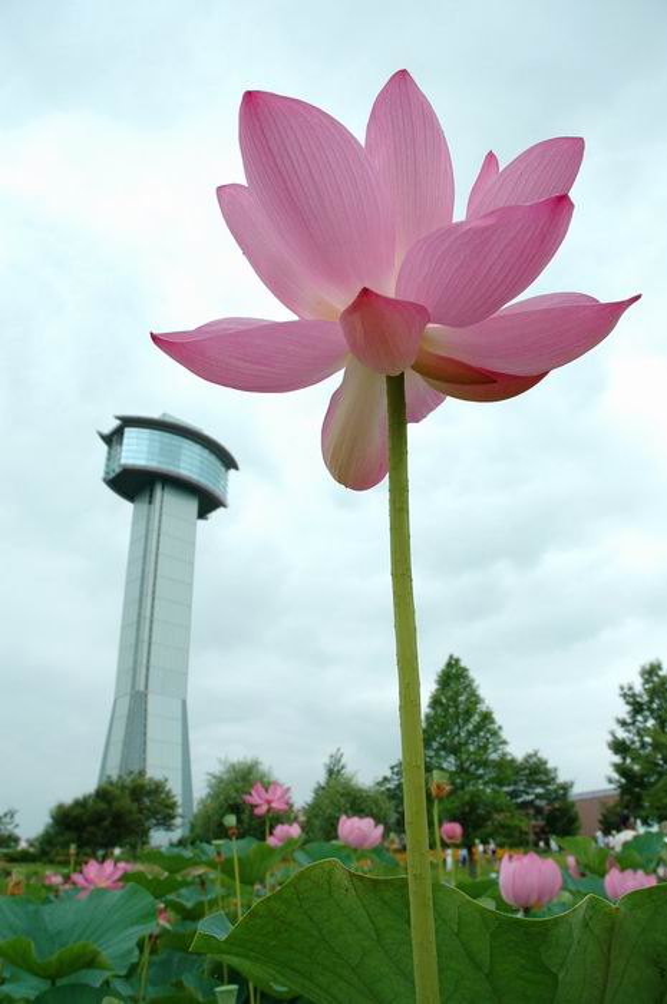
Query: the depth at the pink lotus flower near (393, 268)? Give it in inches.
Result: Approx. 22.4 in.
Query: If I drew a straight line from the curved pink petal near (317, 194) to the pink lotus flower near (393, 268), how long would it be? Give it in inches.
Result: Approx. 2.1 in.
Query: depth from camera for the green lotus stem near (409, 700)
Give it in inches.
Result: Approx. 20.2 in.
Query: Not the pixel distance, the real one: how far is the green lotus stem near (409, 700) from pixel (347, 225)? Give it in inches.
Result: Approx. 9.1 in.
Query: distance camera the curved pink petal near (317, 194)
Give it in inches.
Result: Approx. 21.5 in.
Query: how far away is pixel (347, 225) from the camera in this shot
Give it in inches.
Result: Approx. 21.6 in.
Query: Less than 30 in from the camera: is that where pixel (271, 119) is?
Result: Yes.
